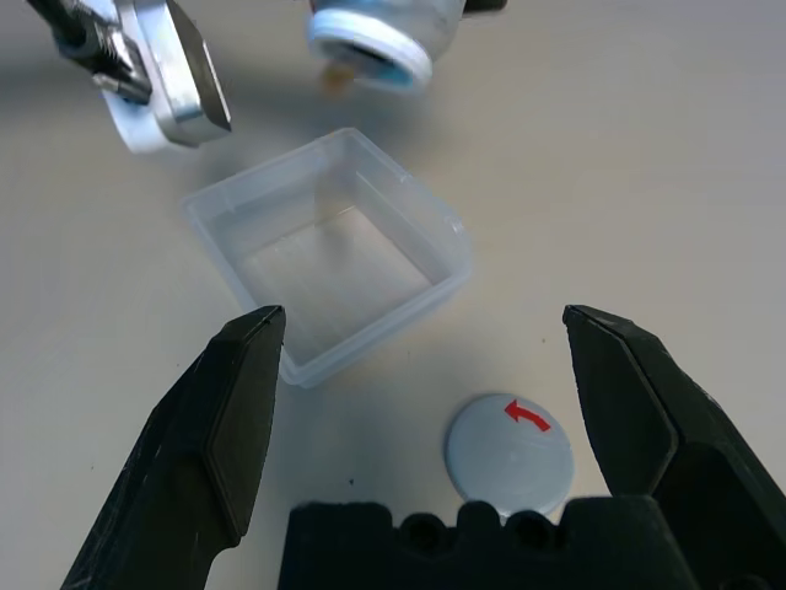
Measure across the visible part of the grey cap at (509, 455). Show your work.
Real size ~ 5.5 cm
Endpoints: (443, 455), (572, 455)
Size in the image = 572 - 443 = 129 px
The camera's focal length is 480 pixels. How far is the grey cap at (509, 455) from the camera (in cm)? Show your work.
Distance = focal length * real size / size in the image = 480 * 5.5 / 129 = 20.5 cm
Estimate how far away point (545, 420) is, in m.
0.215
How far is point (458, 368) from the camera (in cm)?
23.9
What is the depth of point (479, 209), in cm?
30.5
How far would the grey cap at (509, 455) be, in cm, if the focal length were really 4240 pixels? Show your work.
Distance = focal length * real size / size in the image = 4240 * 5.5 / 129 = 180.8 cm
